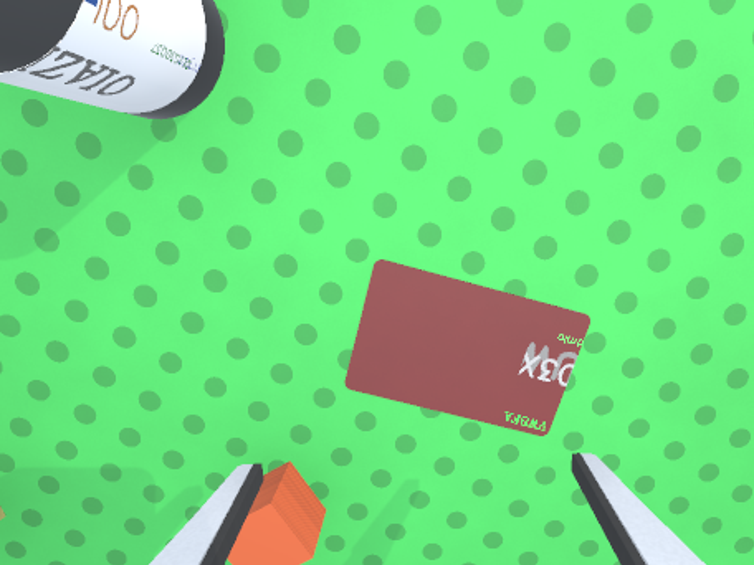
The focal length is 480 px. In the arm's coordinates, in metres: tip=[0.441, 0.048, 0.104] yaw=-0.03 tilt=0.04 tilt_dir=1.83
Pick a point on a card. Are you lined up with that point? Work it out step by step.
Card: pixel (463, 349)
Spot straight below the gripper: (417, 360)
Offset right in the picture ≈ 0.018 m
Offset up in the picture ≈ 0.005 m
Picture right, in the arm's axes = (cos(yaw), sin(yaw)) = (cos(-0.03), sin(-0.03)) = (1.000, -0.030)
Picture up, in the arm's axes = (-sin(yaw), cos(yaw)) = (0.030, 1.000)
Move = offset right × picture right + offset up × picture up = 0.018 × (1.000, -0.030) + 0.005 × (0.030, 1.000) = (0.018, 0.004) m
Goal = tip + move = (0.441, 0.048) + (0.018, 0.004) = (0.459, 0.052) m
Length of the move = √(0.018² + 0.004²) = 0.018 m
Lined up (within 0.02 m)? 0.018 < 0.02, so yes
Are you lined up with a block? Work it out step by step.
Block: pixel (278, 527)
Spot straight below the gripper: (417, 360)
Offset right in the picture ≈ -0.052 m
Offset up in the picture ≈ -0.054 m
Picture right, in the arm's axes = (cos(yaw), sin(yaw)) = (cos(-0.03), sin(-0.03)) = (1.000, -0.030)
Picture up, in the arm's axes = (-sin(yaw), cos(yaw)) = (0.030, 1.000)
Move = offset right × picture right + offset up × picture up = -0.052 × (1.000, -0.030) + (-0.054) × (0.030, 1.000) = (-0.054, -0.052) m
Goal = tip + move = (0.441, 0.048) + (-0.054, -0.052) = (0.387, -0.004) m
Length of the move = √((-0.054)² + (-0.052)²) = 0.075 m
Lined up (within 0.02 m)? 0.075 ≥ 0.02, so no
